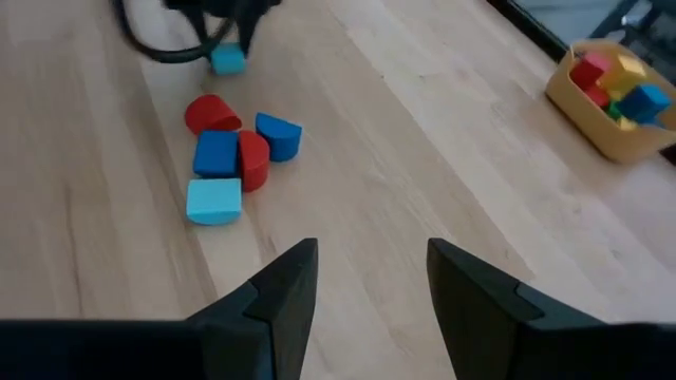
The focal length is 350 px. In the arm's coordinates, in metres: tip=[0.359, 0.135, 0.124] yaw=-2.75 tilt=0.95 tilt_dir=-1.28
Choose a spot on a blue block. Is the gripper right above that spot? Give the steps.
Blue block: pixel (280, 132)
Going straight down, the gripper lands at: (325, 336)
Gap right in the picture ≈ -0.043 m
Gap up in the picture ≈ 0.144 m
Picture right, in the arm's axes = (cos(yaw), sin(yaw)) = (cos(-2.75), sin(-2.75)) = (-0.924, -0.382)
Picture up, in the arm's axes = (-sin(yaw), cos(yaw)) = (0.382, -0.924)
Move = gap right × picture right + gap up × picture up = -0.043 × (-0.924, -0.382) + 0.144 × (0.382, -0.924) = (0.095, -0.117) m
Target = tip + move = (0.359, 0.135) + (0.095, -0.117) = (0.454, 0.018) m
Length of the move = √(0.095² + (-0.117)²) = 0.151 m
Lined up (within 0.02 m)? 0.151 ≥ 0.02, so no
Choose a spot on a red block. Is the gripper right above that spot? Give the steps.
Red block: pixel (209, 115)
Going straight down, the gripper lands at: (325, 336)
Gap right in the picture ≈ -0.102 m
Gap up in the picture ≈ 0.161 m
Picture right, in the arm's axes = (cos(yaw), sin(yaw)) = (cos(-2.75), sin(-2.75)) = (-0.924, -0.382)
Picture up, in the arm's axes = (-sin(yaw), cos(yaw)) = (0.382, -0.924)
Move = gap right × picture right + gap up × picture up = -0.102 × (-0.924, -0.382) + 0.161 × (0.382, -0.924) = (0.156, -0.110) m
Target = tip + move = (0.359, 0.135) + (0.156, -0.110) = (0.515, 0.025) m
Length of the move = √(0.156² + (-0.110)²) = 0.191 m
Lined up (within 0.02 m)? 0.191 ≥ 0.02, so no
